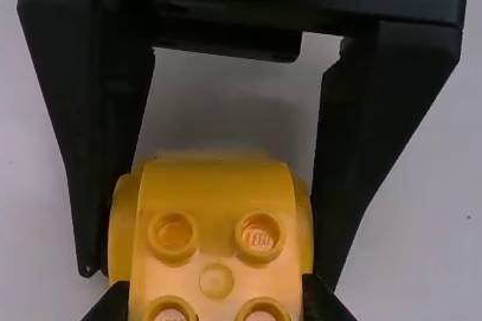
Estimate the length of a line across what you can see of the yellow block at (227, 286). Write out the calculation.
Actual size ~ 3.2 cm
Edges: (130, 286), (301, 286)
Size in the image = 301 - 130 = 171 px
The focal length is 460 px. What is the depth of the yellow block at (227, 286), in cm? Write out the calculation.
Distance from the camera = focal length * actual size / size in the image = 460 * 3.2 / 171 = 8.6 cm
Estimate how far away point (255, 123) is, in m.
0.18
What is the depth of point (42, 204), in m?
0.16
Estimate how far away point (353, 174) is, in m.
0.11
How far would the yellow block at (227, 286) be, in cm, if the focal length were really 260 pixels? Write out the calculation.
Distance from the camera = focal length * actual size / size in the image = 260 * 3.2 / 171 = 4.9 cm
